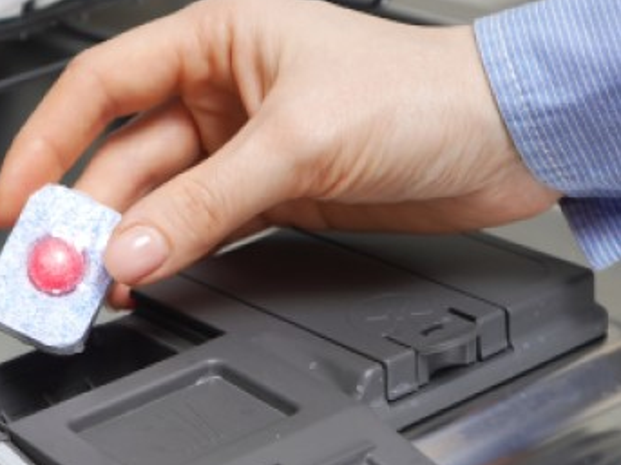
> Tell which is farther away: the spot at pixel <261, 424> or the spot at pixel <431, 196>.
the spot at pixel <431, 196>
> Does the speckled tablet surface at <51, 270> sit beyond the 110 cm mark from the camera? Reply YES or NO.
NO
> please estimate depth for the spot at pixel <194, 326>
54.5 cm
> Please give distance of the speckled tablet surface at <51, 270> from the spot at pixel <194, 326>.
3.8 cm
> How far is the spot at pixel <261, 424> away from the spot at pixel <431, 196>?
10.7 cm
> Distance of the spot at pixel <29, 310> from camera < 20 cm? Reply YES or NO.
NO
